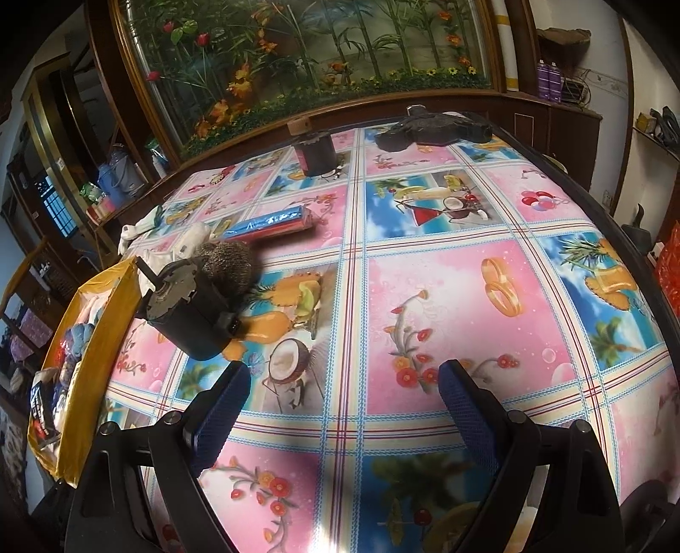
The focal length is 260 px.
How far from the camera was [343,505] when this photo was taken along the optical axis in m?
0.095

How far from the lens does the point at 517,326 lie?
0.132m

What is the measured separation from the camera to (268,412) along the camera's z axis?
0.139 meters

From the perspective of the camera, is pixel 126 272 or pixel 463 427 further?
pixel 126 272

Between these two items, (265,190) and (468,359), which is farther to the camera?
(265,190)

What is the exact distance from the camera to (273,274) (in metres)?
0.223

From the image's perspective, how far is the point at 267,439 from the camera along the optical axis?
0.128m

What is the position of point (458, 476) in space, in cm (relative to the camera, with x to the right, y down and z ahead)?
(5.3, 8.7, 9.2)

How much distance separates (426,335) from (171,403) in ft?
0.631

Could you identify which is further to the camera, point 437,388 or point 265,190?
point 265,190

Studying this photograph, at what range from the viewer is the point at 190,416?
0.069 metres

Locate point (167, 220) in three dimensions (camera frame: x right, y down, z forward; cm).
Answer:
(-36.6, -14.7, 43.5)

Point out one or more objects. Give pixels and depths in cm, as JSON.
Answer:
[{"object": "patterned tablecloth", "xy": [425, 298], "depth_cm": 16.6}, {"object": "blue-red roll", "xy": [272, 223], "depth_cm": 21.2}, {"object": "black motor", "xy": [191, 311], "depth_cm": 15.0}]

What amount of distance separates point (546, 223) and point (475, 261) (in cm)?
9.4

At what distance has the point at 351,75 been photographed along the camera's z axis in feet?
2.945

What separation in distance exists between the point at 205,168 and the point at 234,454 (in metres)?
1.464

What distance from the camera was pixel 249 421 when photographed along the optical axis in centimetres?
13.7

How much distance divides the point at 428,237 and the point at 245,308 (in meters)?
0.161
